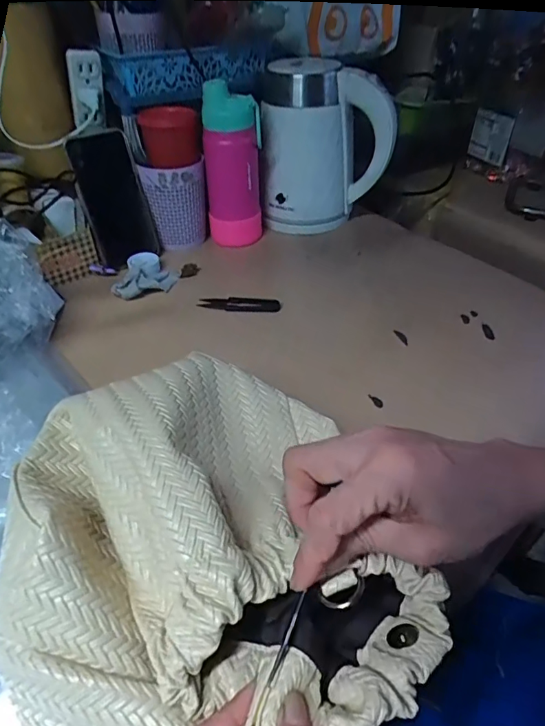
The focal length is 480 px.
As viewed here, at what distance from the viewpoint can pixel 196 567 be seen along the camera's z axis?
23.6 cm

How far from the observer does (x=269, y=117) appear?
0.64 meters

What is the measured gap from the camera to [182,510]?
0.831 feet

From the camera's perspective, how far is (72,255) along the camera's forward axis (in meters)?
0.62

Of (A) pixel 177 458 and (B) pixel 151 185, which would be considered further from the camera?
(B) pixel 151 185

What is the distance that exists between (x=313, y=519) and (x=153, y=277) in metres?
0.45

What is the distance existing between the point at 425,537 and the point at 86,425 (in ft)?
0.72

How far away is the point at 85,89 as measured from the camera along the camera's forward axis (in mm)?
649

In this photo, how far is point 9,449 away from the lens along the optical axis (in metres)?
0.39

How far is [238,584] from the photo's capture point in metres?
0.23

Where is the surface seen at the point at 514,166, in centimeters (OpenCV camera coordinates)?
(47.9, -38.9, 94.4)

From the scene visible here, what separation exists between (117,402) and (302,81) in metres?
0.52

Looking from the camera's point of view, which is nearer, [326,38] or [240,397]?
[240,397]

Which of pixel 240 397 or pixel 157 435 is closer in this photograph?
pixel 157 435

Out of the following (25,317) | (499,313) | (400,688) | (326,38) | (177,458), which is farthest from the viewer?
(326,38)

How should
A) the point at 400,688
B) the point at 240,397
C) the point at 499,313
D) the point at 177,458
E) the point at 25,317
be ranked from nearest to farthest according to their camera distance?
the point at 400,688 < the point at 177,458 < the point at 240,397 < the point at 25,317 < the point at 499,313

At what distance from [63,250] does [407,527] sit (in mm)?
554

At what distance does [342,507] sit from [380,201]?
31.50 inches

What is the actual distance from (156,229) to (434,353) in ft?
1.34

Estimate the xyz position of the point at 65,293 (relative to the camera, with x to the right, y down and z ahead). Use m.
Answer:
(-0.265, -0.088, 0.610)

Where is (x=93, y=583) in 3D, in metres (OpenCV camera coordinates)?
(-0.098, 0.121, 0.261)

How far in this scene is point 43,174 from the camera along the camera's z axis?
26.72 inches

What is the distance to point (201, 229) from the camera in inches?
27.47
